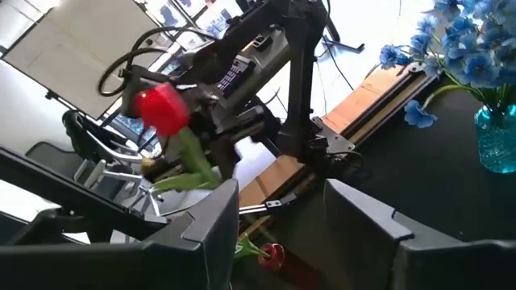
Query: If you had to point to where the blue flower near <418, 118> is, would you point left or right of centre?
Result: right
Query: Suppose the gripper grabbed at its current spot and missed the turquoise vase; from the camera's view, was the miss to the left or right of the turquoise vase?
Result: left
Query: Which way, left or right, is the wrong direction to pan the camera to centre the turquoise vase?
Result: left
